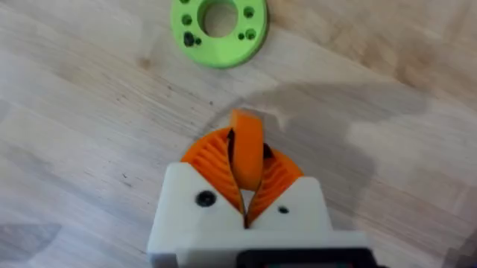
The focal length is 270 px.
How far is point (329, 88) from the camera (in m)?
0.26
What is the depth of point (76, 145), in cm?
29.4
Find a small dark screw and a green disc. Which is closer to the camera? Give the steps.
Small dark screw: pixel (206, 198), depth ≈ 14.3 cm
Green disc: pixel (219, 52), depth ≈ 24.9 cm
Depths: 14.3 < 24.9
Closer to the camera: small dark screw
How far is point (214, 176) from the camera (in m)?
0.16
